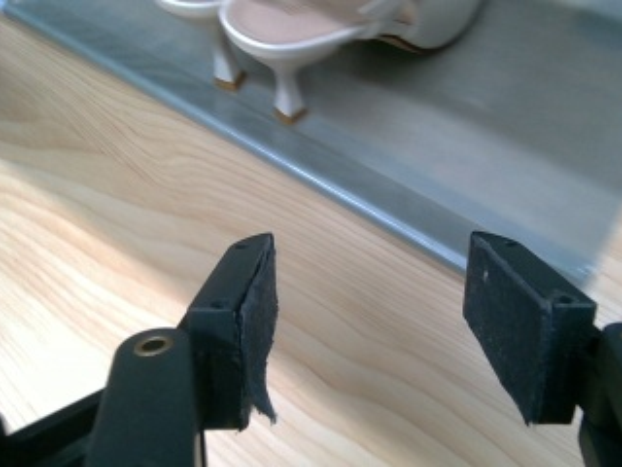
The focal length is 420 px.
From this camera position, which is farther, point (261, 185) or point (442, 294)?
point (261, 185)

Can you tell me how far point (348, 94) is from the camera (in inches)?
10.32

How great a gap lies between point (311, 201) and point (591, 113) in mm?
173

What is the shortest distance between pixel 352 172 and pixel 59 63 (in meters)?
0.225

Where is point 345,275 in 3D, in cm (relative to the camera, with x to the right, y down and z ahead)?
(1.8, 2.1, 21.3)

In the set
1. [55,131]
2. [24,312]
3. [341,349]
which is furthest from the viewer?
[55,131]

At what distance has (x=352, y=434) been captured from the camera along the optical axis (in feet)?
0.595

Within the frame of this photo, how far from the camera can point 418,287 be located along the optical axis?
0.677 ft

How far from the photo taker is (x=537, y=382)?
0.072 m

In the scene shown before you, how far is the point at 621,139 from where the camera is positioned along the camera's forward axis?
228mm

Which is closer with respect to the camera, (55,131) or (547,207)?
(547,207)

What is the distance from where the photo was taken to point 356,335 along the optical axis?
0.199m

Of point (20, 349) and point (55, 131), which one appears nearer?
point (20, 349)

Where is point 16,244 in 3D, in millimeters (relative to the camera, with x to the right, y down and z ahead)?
(-162, 6, 242)

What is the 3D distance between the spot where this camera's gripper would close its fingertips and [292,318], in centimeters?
10.4

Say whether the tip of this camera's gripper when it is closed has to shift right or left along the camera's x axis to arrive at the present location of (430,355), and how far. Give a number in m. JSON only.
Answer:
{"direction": "right", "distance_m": 0.039}

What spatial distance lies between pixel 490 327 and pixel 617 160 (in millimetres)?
197

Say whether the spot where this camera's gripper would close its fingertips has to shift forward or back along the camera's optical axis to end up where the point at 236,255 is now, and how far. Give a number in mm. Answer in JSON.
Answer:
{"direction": "back", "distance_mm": 19}

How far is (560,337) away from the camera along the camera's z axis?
68 mm

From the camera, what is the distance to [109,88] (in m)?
0.288

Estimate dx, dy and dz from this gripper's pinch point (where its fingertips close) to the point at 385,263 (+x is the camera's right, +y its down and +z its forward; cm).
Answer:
(2.2, 0.9, 10.2)

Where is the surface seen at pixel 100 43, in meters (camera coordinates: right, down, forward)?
(-0.148, -0.133, 0.305)

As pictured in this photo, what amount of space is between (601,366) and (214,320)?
63 mm

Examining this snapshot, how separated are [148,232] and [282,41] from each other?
123 mm

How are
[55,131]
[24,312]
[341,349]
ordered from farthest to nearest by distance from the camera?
[55,131] > [24,312] > [341,349]

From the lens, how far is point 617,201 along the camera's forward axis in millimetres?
213
